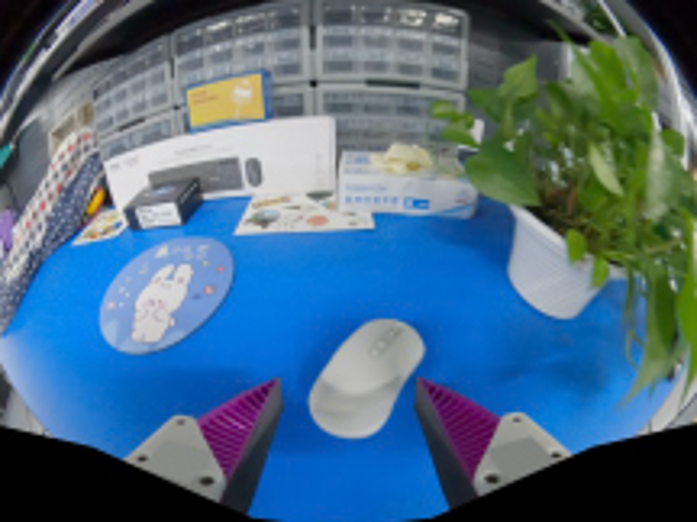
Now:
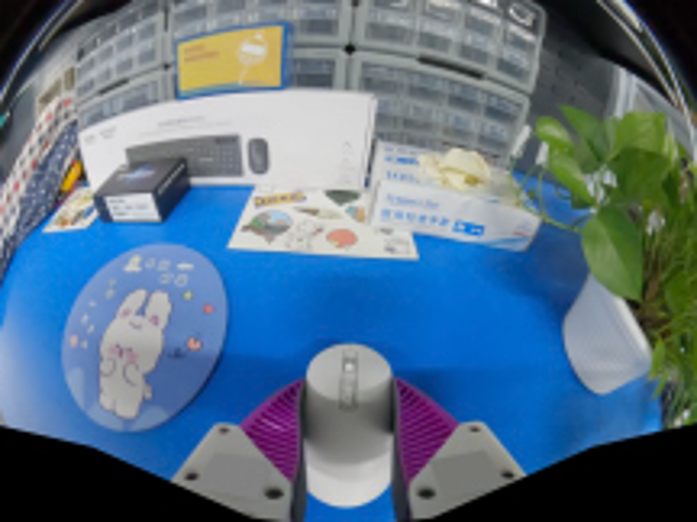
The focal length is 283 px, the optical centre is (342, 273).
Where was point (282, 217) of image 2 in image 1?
[273, 213]
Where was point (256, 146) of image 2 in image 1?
[251, 165]
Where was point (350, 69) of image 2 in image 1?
[315, 98]
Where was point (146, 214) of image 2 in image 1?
[170, 220]
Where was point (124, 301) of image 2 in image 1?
[156, 273]
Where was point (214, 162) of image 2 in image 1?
[220, 180]
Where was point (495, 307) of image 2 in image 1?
[439, 254]
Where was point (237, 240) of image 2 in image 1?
[240, 229]
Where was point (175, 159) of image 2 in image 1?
[190, 179]
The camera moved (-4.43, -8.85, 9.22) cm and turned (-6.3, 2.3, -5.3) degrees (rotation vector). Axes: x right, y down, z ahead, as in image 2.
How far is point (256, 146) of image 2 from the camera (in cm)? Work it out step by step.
Same point in image 1: (251, 165)
Lens distortion: too large to triangulate
Depth by eye ≈ 33.1 cm
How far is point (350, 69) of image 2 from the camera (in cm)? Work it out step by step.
Same point in image 1: (315, 98)
Lens distortion: too large to triangulate
Depth by eye ≈ 30.4 cm
